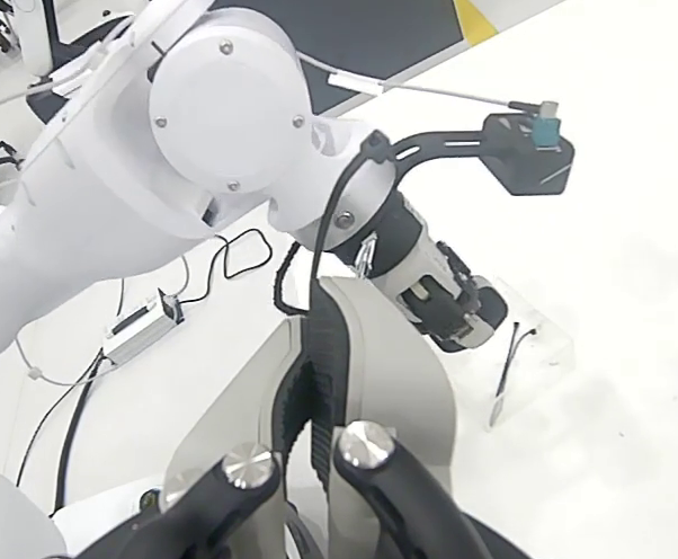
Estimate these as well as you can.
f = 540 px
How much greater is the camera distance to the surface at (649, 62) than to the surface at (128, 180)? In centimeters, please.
Approximately 33cm.

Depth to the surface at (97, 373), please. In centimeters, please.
Roughly 178cm.

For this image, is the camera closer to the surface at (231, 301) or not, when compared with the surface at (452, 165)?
No.

